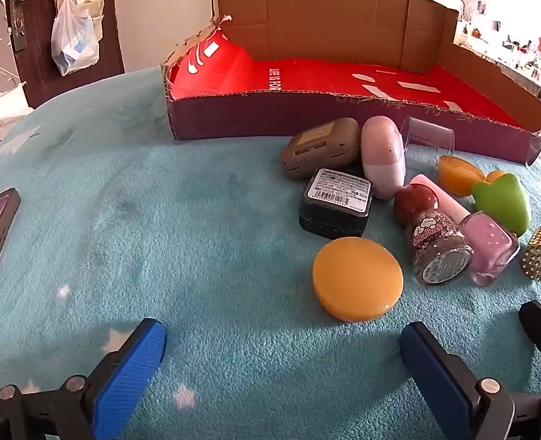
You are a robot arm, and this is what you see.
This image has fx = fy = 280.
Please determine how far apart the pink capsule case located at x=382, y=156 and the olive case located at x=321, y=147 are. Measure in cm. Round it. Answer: Roughly 3 cm.
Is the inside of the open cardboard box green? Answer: No, it's red.
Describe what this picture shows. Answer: Two dark gripper fingers with blue pads reach over a teal cloth-like surface holding a cluster of small colourful objects, with an open red-lined cardboard box behind them.
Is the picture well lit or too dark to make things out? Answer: Well lit, with objects easy to see.
